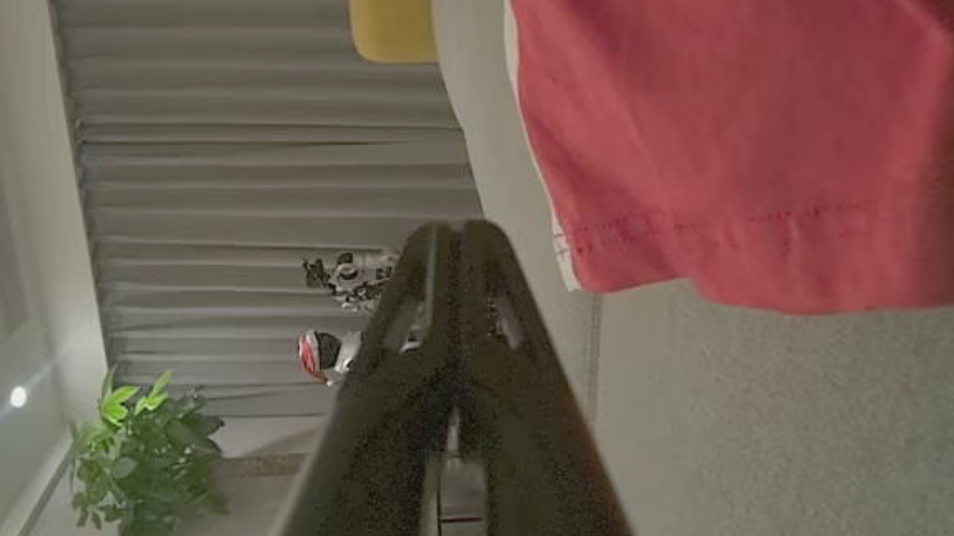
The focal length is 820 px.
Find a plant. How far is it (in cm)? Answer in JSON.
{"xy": [149, 453], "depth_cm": 362.0}
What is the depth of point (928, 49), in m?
0.122
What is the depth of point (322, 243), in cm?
425.2
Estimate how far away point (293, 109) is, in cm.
403.9
